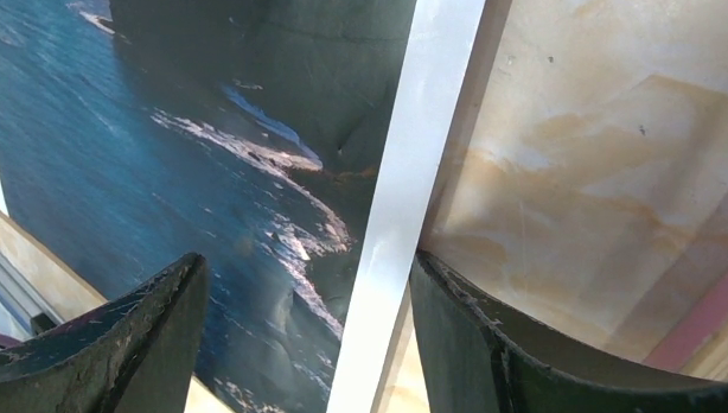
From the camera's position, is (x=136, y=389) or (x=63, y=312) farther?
(x=63, y=312)

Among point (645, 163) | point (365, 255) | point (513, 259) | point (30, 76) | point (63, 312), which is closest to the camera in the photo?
point (645, 163)

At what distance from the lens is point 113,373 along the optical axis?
0.258 feet

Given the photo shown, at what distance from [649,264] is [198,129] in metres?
0.143

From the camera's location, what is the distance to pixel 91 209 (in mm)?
255

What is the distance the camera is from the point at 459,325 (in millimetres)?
103

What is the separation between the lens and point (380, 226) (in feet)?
0.494

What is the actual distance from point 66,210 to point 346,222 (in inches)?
7.74

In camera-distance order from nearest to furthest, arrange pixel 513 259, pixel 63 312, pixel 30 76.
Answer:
pixel 513 259 < pixel 30 76 < pixel 63 312

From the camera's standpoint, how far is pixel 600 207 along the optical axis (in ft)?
0.381

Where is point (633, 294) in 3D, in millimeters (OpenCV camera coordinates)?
(60, 20, 120)

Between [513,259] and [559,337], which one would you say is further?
[513,259]

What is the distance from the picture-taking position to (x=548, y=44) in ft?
0.356

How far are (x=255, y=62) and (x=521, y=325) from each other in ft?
0.350

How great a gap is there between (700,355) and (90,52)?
0.226m

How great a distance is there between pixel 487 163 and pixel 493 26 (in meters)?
0.032

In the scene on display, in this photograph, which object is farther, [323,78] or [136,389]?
[323,78]

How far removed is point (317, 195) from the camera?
160 mm

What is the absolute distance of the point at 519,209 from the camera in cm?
12.7

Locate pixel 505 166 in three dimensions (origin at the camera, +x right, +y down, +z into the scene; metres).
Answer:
(0.033, -0.009, 0.124)

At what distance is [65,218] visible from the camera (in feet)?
0.910

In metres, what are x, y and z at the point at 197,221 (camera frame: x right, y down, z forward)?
(-0.068, 0.006, 0.204)

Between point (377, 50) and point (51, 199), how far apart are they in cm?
23.8
